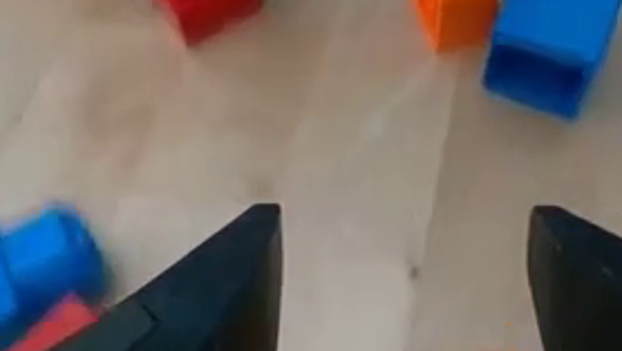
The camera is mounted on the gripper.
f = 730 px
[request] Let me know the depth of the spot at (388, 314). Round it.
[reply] I'd say 20cm.
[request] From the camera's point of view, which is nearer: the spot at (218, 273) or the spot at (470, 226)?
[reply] Pretty sure it's the spot at (218, 273).
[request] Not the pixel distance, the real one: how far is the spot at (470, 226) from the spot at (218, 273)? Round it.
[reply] Close to 14cm.
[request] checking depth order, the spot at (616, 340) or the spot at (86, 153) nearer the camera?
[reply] The spot at (616, 340) sits closer.
